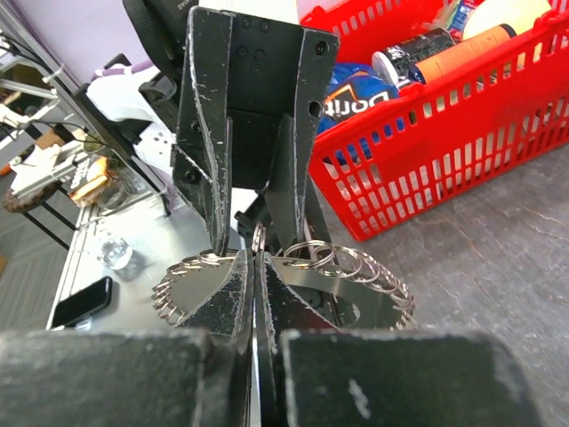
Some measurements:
Roughly how far is point [328, 192] from point [120, 317] in the actual scene?
A: 48.1 cm
B: 69.3 cm
A: 48.1 cm
Roughly how far is point [253, 302] from point [303, 32] in the actual scene?
A: 146.5 cm
B: 33.4 cm
C: 70.0 cm
D: 16.0 cm
D: 16.0 cm
Roughly how far is point [319, 327] from point [55, 276] in the actual scene?
A: 269.6 cm
B: 472.9 cm
A: 269.6 cm
